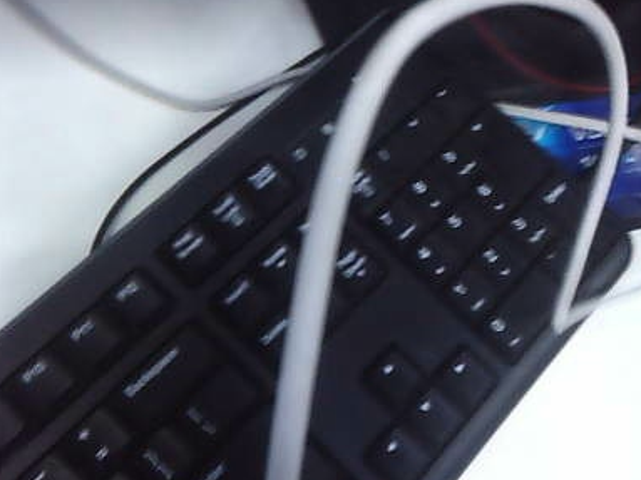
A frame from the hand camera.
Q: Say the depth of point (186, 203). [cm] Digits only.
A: 26.7
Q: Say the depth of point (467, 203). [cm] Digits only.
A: 28.5
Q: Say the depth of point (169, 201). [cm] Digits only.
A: 26.6
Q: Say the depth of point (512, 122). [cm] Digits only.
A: 30.1
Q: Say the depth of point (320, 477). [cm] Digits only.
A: 24.8
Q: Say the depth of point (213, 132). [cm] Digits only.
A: 30.9
